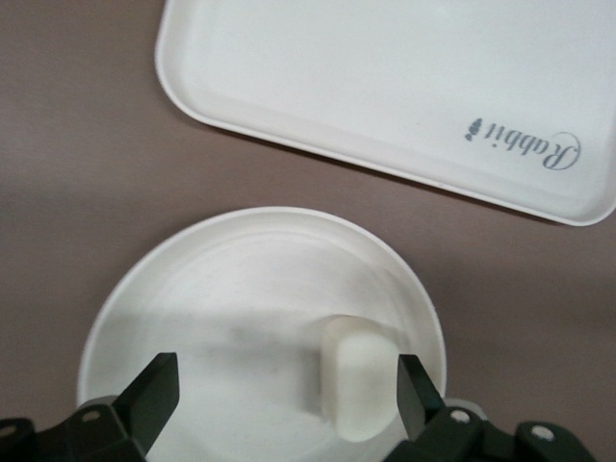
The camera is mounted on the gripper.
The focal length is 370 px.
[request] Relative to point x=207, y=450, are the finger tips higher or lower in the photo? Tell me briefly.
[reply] The finger tips are higher in the photo.
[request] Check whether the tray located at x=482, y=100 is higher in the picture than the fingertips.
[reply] Yes.
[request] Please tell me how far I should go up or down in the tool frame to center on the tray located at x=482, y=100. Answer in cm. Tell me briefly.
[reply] Shift 14.2 cm up.
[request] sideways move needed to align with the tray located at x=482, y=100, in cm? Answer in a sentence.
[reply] The off-center distance of the tray located at x=482, y=100 from the gripper centerline is 12.0 cm right.
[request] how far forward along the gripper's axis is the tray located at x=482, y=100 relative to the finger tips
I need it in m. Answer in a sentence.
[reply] The forward distance from the fingertips along the tool axis to the tray located at x=482, y=100 is 0.086 m.
